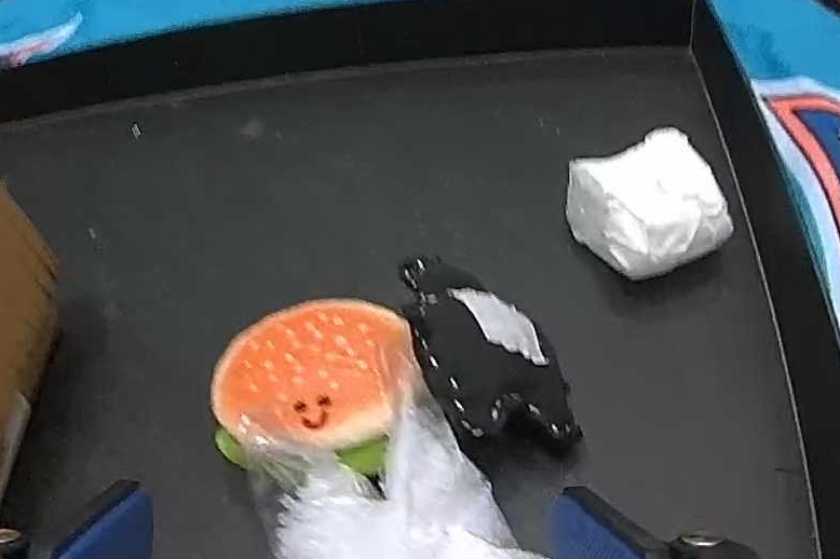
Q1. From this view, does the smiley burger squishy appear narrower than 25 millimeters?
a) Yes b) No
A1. b) No

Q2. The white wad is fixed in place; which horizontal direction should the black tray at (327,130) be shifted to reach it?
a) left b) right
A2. b) right

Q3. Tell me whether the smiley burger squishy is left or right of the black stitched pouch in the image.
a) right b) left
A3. b) left

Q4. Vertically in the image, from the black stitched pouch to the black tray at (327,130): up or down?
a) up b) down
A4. a) up

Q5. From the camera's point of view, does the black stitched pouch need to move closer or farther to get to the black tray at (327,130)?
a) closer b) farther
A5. b) farther

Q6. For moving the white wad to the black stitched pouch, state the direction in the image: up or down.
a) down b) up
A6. a) down

